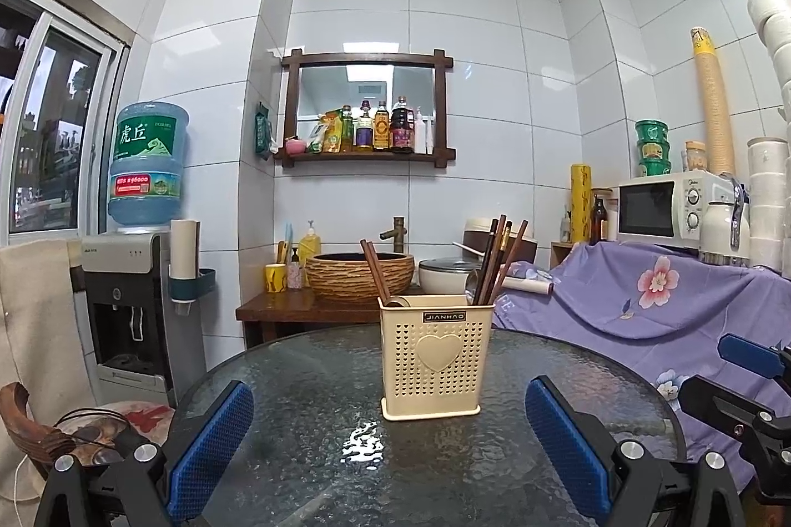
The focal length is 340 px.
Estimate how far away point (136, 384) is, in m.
0.799
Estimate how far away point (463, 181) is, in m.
1.447
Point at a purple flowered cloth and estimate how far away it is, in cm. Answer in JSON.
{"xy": [651, 308], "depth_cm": 76.9}
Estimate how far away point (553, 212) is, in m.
1.489
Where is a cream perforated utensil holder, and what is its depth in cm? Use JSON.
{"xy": [435, 341], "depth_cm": 40.9}
